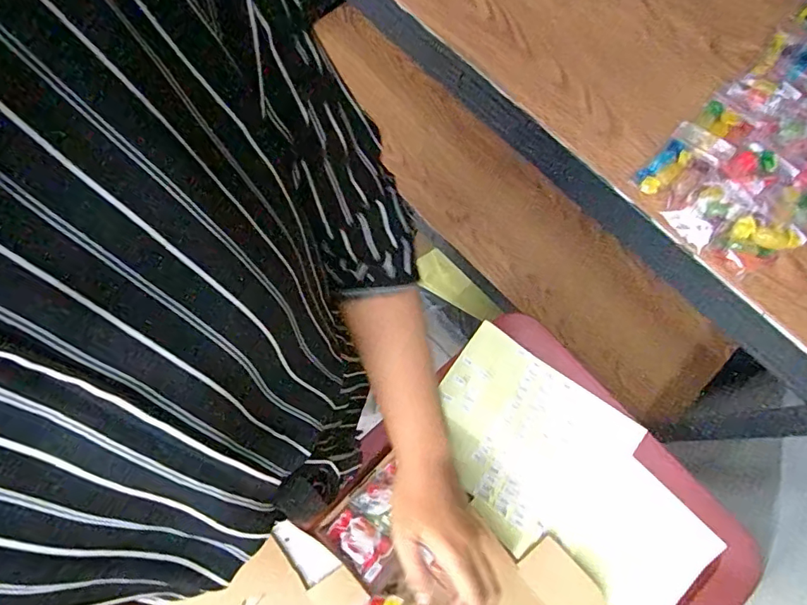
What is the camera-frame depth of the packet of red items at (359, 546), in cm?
47.6
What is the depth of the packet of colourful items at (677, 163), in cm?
41.9
